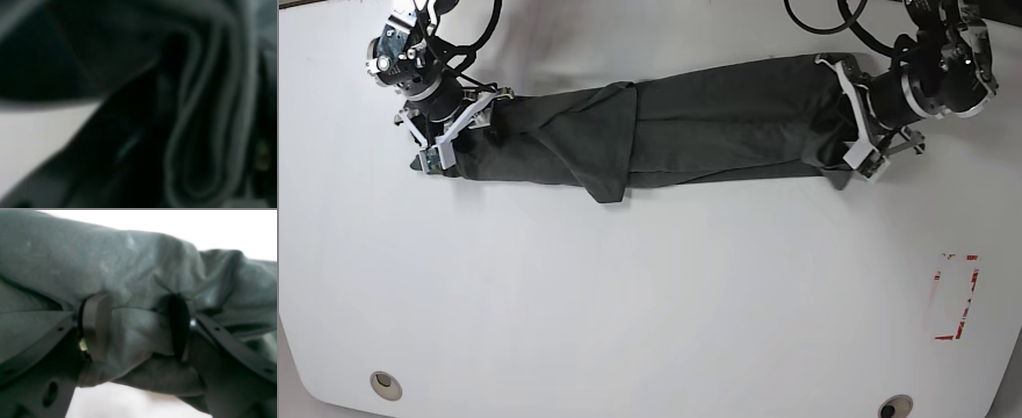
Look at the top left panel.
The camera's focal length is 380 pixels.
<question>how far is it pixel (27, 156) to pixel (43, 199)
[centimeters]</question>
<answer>14.1 cm</answer>
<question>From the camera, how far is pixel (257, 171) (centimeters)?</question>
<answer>9.5 cm</answer>
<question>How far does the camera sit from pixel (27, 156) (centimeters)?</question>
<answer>20.3 cm</answer>
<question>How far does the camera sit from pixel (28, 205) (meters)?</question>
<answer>0.069 m</answer>
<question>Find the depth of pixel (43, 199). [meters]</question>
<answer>0.068 m</answer>
